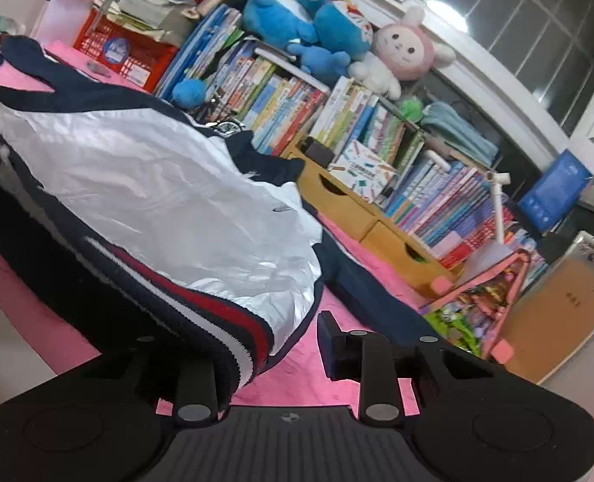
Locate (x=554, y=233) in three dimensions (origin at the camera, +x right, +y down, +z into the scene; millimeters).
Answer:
(617, -21, 590)

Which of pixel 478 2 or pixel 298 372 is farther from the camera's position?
pixel 478 2

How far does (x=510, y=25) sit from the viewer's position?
0.67 m

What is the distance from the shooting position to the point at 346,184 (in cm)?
68.3

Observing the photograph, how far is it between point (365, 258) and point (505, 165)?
0.53 m

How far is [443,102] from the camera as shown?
67.4 cm

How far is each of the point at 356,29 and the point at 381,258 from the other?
1.695 feet

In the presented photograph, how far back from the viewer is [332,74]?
0.67 m

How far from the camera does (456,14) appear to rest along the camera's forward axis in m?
0.70

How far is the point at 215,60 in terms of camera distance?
2.106 ft

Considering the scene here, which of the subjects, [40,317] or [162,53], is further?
[162,53]

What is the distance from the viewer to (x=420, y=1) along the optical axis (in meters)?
0.64

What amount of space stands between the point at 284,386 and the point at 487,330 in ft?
1.48

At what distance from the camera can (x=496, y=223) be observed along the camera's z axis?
23.86 inches

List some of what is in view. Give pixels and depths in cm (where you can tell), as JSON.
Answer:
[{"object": "striped hem", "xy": [240, 334]}, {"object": "pink box", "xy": [480, 300], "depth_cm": 52.3}, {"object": "white lamp", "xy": [497, 205], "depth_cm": 59.7}, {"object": "red basket", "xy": [125, 47], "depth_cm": 62.1}]

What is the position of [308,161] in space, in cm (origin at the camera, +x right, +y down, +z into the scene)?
(2.6, -16.9, 67.7)

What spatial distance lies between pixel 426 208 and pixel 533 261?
0.30 metres

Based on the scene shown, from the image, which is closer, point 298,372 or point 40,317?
point 40,317
